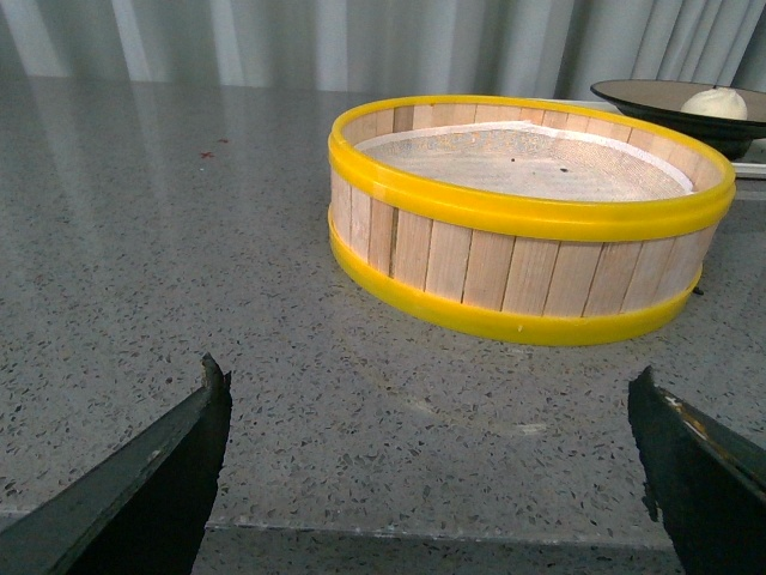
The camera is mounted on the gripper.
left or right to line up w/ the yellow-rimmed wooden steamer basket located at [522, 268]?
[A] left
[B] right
B
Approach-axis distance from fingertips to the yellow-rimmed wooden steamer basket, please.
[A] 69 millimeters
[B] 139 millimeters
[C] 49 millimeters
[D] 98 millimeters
D
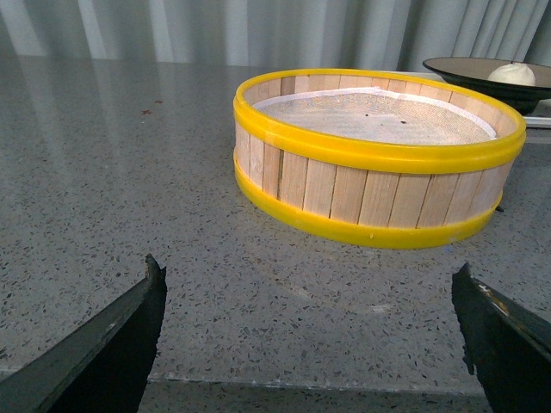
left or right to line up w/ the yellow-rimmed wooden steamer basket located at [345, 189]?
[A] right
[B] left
A
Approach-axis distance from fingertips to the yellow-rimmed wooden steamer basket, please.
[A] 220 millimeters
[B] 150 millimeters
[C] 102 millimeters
C
